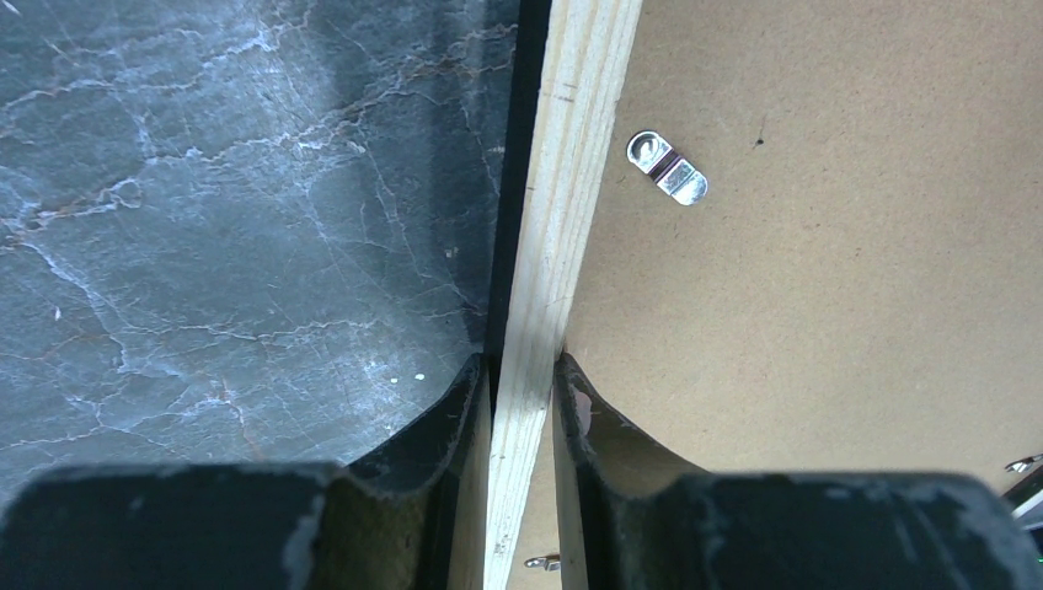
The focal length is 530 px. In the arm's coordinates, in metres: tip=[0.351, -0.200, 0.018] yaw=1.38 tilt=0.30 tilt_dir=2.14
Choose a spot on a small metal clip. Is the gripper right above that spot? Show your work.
Small metal clip: pixel (668, 167)
Spot straight below the gripper: (523, 362)
Gap right in the image ≈ 0.036 m
Gap up in the image ≈ 0.054 m
Image right, in the arm's axes = (cos(yaw), sin(yaw)) = (cos(1.38), sin(1.38)) = (0.190, 0.982)
Image up, in the arm's axes = (-sin(yaw), cos(yaw)) = (-0.982, 0.190)
Move = gap right × image right + gap up × image up = 0.036 × (0.190, 0.982) + 0.054 × (-0.982, 0.190) = (-0.046, 0.046) m
Target = tip + move = (0.351, -0.200) + (-0.046, 0.046) = (0.305, -0.154) m
Length of the move = √((-0.046)² + 0.046²) = 0.065 m
Lined up (within 0.02 m)? 0.065 ≥ 0.02, so no
